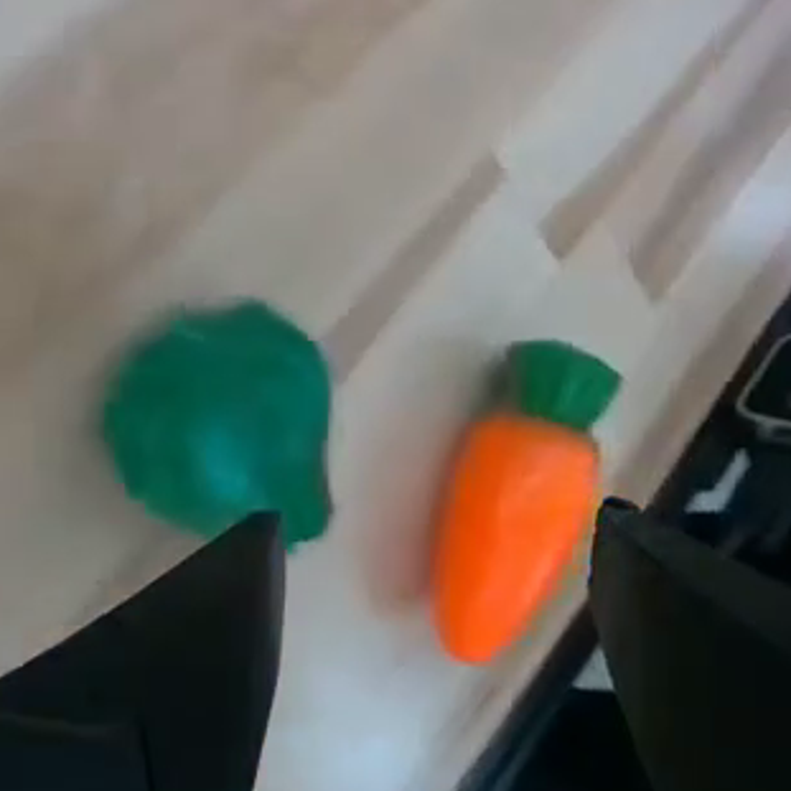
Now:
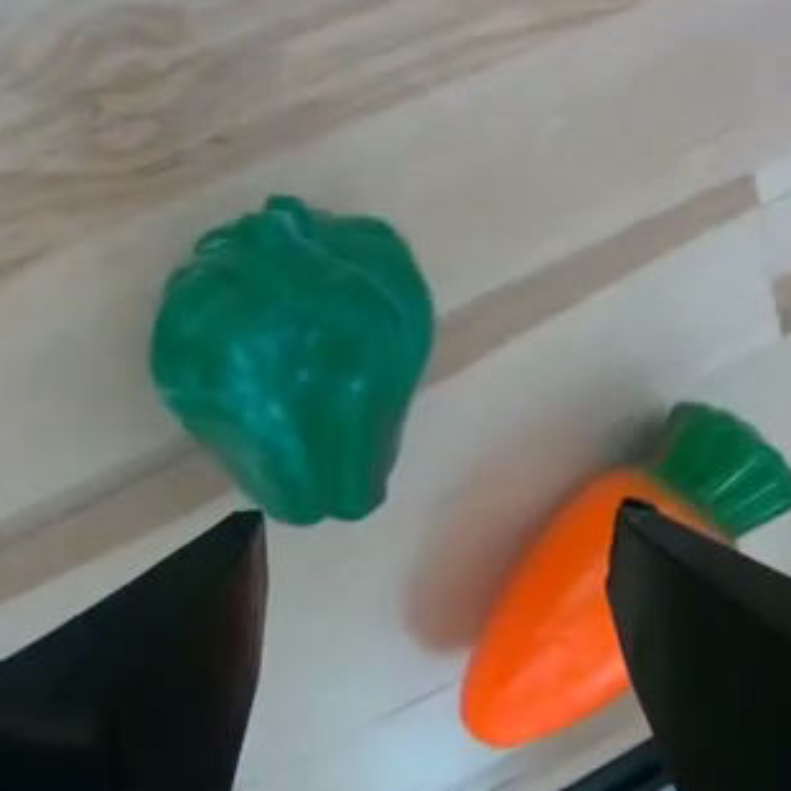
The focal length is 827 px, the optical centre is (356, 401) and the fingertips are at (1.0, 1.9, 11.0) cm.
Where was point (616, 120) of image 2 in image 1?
[383, 151]
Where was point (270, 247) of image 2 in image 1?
[185, 357]
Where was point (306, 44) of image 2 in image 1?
[136, 176]
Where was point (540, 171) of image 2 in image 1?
[344, 208]
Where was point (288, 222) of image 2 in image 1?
[189, 333]
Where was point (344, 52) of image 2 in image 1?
[168, 171]
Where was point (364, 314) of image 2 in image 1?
[275, 381]
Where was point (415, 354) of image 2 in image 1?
[320, 393]
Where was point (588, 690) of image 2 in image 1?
[532, 588]
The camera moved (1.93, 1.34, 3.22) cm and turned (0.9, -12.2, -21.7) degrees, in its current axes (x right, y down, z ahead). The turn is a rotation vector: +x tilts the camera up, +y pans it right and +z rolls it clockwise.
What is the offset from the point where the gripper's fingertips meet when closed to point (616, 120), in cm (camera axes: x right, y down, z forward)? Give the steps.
Same point in image 1: (383, 151)
Lens distortion: small
With the camera's turn undone = (383, 151) rotated by (-0.9, 12.2, 21.7) degrees = (652, 217)
Disparity in y = 217 - 120 = 97 px
Pixels from centre = 217 - 401 = -184 px
Depth = (focal length · move down - pixels from centre · move ahead) / disparity = (827 · 1.34 - (-184) · 3.22) / 97 = (1108.18 - (-592.48)) / 97 = 1700.66 / 97 = 17.5 cm
Right of the camera = (x - centre x) · depth / focal length = (616 - 356) · 17.5 / 827 = 5.5 cm
Down from the camera = (y - centre y) · depth / focal length = (120 - 401) · 17.5 / 827 = -5.9 cm
Offset = (right, down, depth) - fingertips = (5.5, -5.9, 17.5) - (1.0, 1.9, 11.0) = (4.5, -7.8, 6.5) cm
Between the fingers? no
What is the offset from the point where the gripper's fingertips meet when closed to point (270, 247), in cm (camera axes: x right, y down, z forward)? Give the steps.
Same point in image 1: (185, 357)
Lens distortion: small
With the camera's turn undone = (185, 357) rotated by (-0.9, 12.2, 21.7) degrees = (385, 344)
Disparity in x = 385 - 270 = 115 px
Pixels from centre = 385 - 356 = 29 px
Depth = (focal length · move right - pixels from centre · move ahead) / disparity = (827 · 1.93 - 29 · 3.22) / 115 = (1596.11 - 93.38) / 115 = 1502.73 / 115 = 13.1 cm
Right of the camera = (x - centre x) · depth / focal length = (270 - 356) · 13.1 / 827 = -1.4 cm
Down from the camera = (y - centre y) · depth / focal length = (247 - 401) · 13.1 / 827 = -2.4 cm
Offset = (right, down, depth) - fingertips = (-1.4, -2.4, 13.1) - (1.0, 1.9, 11.0) = (-2.4, -4.3, 2.1) cm
Between the fingers? no
